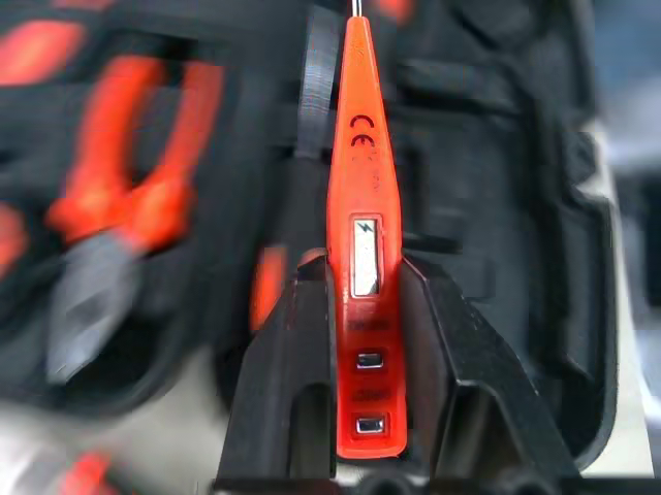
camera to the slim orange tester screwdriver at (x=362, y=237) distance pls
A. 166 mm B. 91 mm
B. 91 mm
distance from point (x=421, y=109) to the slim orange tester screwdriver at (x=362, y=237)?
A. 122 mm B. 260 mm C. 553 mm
A. 122 mm
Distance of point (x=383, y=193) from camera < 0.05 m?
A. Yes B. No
B. No
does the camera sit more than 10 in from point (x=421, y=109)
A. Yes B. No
B. No
